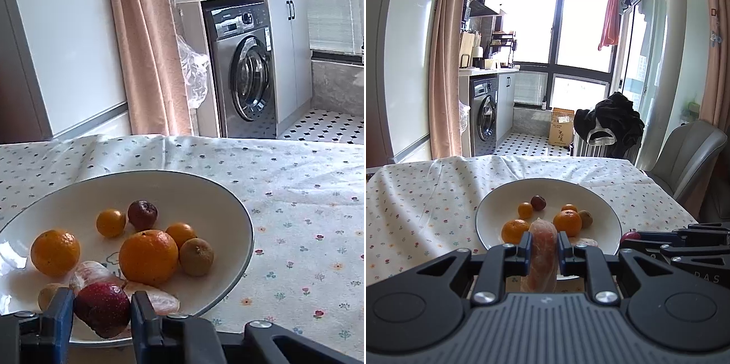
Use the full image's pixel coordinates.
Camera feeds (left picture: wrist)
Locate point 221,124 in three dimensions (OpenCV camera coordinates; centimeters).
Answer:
(18.4, -26.3, 174.6)

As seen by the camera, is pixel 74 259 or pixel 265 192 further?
pixel 265 192

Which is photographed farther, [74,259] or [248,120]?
[248,120]

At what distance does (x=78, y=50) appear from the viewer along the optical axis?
1.09 metres

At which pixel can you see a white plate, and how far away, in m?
(228,211), 0.302 m

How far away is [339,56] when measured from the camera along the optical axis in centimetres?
251.1

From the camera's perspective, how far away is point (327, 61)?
2.53 m

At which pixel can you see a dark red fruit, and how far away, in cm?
(103, 308), 12.2 cm

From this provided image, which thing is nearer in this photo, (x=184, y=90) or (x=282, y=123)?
(x=184, y=90)

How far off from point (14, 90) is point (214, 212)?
95.2cm

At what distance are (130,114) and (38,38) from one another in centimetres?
43.0

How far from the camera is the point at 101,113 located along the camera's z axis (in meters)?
1.21

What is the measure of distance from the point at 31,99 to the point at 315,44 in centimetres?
224.7

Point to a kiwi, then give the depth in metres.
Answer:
(196, 256), 0.268 metres

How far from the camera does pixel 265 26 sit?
6.393 ft

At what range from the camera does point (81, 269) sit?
273mm

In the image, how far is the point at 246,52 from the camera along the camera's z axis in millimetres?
1810

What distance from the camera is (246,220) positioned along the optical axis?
277mm

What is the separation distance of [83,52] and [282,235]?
0.97 metres

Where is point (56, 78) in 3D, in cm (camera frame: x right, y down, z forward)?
(-35.1, -30.3, 104.0)
